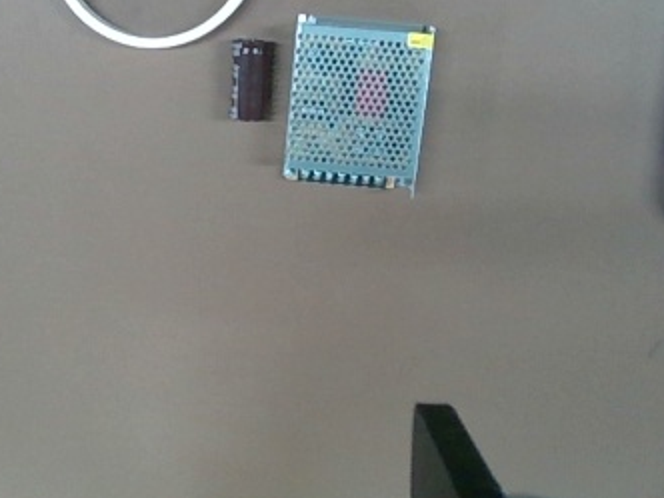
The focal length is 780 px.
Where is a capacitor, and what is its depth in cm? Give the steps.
Position in the image: (251, 55)
Opposite edges: (251, 121), (254, 41)
Span in the image = √((254 − 251)² + (121 − 41)²) = 80 px
Actual span ≈ 6.1 cm
Depth = focal length × actual span / span in the image = 780 × 6.1 / 80 = 59.5 cm
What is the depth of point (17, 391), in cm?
68.3
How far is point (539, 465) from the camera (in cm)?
66.9
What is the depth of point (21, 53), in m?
0.622
